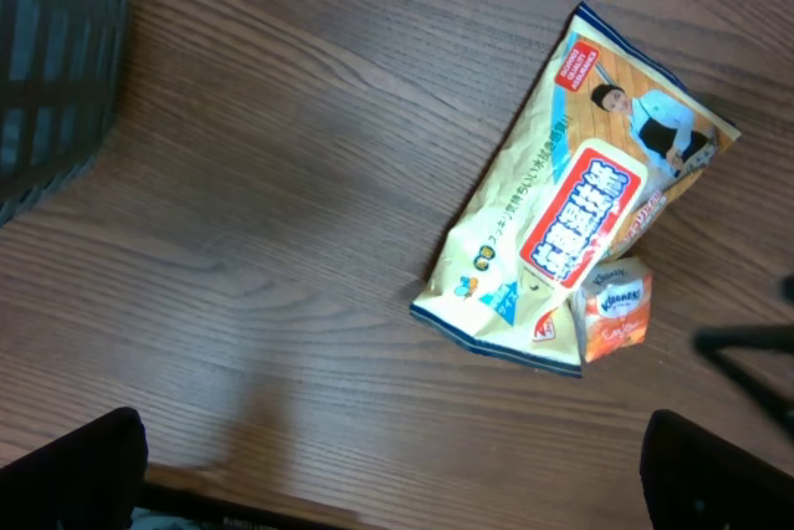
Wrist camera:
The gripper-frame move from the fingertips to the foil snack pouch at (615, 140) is 15.4cm to the right, 0.7cm up and 25.6cm forward.
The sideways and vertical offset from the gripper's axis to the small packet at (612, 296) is 16.0cm to the right and 9.7cm down.
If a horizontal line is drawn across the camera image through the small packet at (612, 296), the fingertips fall below it.
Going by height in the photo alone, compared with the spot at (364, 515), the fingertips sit higher.
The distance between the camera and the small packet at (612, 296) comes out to 34.0cm.
